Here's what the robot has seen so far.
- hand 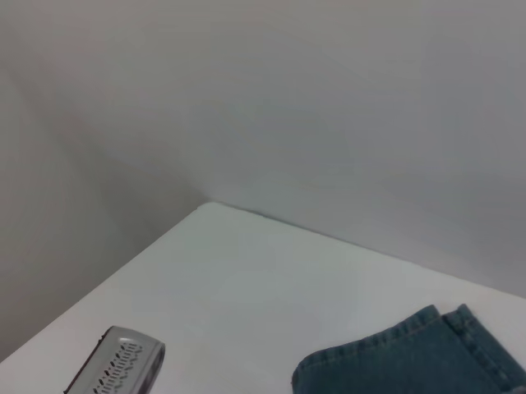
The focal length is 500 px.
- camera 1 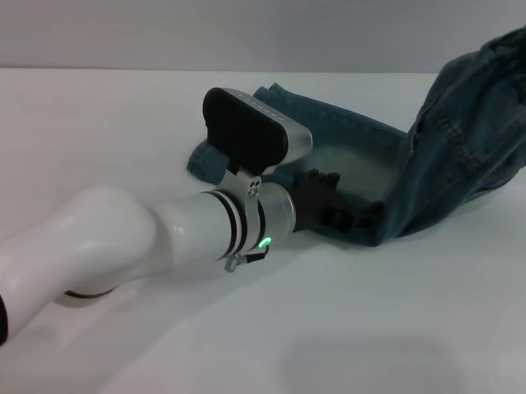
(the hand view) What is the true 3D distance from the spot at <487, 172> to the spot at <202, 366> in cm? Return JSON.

{"value_cm": 40.5}

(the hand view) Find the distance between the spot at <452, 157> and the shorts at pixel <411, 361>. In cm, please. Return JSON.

{"value_cm": 20.3}

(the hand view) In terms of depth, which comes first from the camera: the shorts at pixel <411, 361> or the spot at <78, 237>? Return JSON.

{"value": "shorts at pixel <411, 361>"}

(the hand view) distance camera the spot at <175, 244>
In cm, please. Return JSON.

{"value_cm": 91.4}

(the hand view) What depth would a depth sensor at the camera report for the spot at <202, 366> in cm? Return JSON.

{"value_cm": 62.5}

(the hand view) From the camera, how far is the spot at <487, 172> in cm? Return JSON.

{"value_cm": 43.9}

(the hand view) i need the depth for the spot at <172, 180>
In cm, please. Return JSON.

{"value_cm": 102.5}

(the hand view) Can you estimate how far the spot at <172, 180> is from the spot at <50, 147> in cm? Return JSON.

{"value_cm": 43.8}

